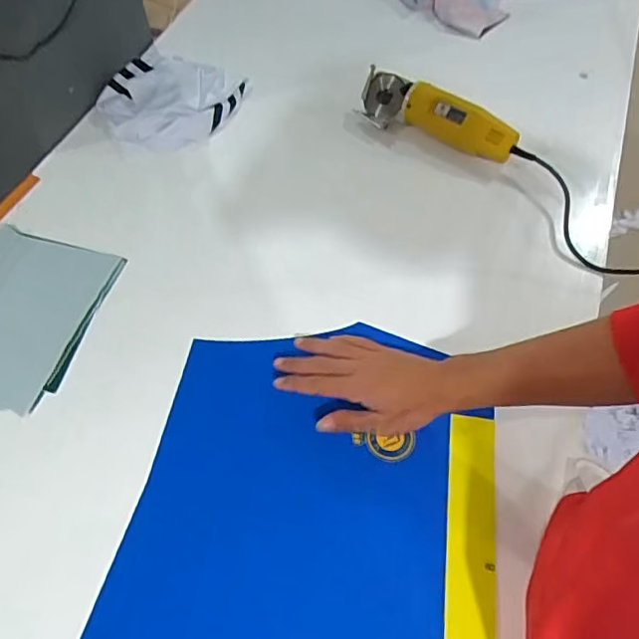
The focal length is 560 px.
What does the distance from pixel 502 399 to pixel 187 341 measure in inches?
13.98

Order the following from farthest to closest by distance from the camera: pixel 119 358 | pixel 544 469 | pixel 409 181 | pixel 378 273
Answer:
pixel 409 181, pixel 378 273, pixel 119 358, pixel 544 469

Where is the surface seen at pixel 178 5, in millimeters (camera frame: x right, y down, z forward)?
(-327, -730, 1296)

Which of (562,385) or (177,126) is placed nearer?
(562,385)

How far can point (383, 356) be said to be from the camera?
570mm

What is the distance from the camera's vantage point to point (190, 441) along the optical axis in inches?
24.02

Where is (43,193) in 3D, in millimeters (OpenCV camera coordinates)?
(-386, -176, 779)

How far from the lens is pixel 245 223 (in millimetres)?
720

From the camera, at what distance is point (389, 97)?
0.856 metres

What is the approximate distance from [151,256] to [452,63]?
0.751 meters

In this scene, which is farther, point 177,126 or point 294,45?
point 294,45

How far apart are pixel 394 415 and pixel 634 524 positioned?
0.770ft

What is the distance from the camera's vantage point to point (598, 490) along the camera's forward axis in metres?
0.426

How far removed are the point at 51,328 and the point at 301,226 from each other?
0.336 metres

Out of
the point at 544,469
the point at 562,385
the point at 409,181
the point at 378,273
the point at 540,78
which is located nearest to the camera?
the point at 562,385

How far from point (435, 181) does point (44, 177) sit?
0.560 meters

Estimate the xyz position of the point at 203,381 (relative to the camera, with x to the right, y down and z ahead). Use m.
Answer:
(-0.131, 0.070, 0.630)

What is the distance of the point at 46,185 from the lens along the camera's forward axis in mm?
787

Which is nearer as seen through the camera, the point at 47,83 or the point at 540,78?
the point at 47,83

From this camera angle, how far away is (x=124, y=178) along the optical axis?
0.818 meters

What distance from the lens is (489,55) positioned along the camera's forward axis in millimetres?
1090

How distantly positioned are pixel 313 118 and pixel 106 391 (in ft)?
1.893

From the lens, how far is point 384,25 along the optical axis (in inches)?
42.56
